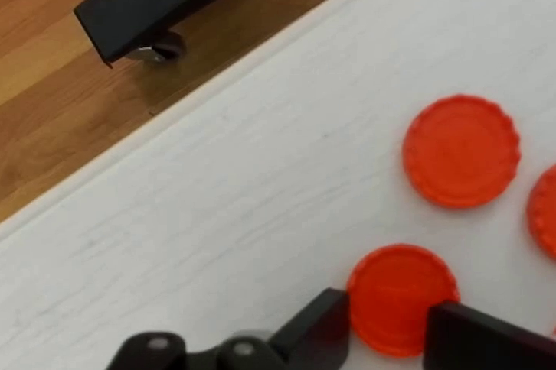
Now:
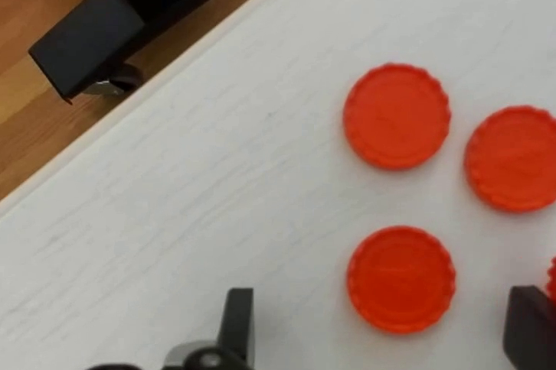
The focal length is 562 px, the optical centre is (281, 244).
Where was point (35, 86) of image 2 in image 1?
[78, 45]
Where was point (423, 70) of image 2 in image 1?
[495, 105]
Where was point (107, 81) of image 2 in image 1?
[149, 47]
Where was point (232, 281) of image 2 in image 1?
[267, 307]
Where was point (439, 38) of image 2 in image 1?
[517, 71]
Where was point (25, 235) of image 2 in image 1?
[62, 237]
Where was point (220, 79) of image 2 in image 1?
[277, 93]
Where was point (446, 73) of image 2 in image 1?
[520, 110]
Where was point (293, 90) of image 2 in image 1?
[354, 112]
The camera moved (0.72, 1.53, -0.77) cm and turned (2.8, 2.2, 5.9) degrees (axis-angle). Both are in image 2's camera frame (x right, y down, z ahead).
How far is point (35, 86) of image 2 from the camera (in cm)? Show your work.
Same point in image 1: (78, 45)
Lens distortion: small
Corrected for the turn = (78, 45) rotated by (-2.8, -2.2, -5.9) degrees = (38, 95)
Disparity in y = 95 − 86 = 9 px, too small to triangulate
Estimated depth ≈ 80.4 cm
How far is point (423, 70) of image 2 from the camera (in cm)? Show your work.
Same point in image 1: (495, 105)
Lens distortion: small
Corrected for the turn = (495, 105) rotated by (-2.8, -2.2, -5.9) degrees = (455, 116)
Disparity in y = 116 − 70 = 46 px
Pixels from centre = 116 − 244 = -128 px
Depth = (focal length × move down − pixels from centre × move ahead) / disparity = (562 × 1.53 − (-128) × (-0.77)) / 46 = (859.86 − 98.56) / 46 = 761.3 / 46 = 16.6 cm
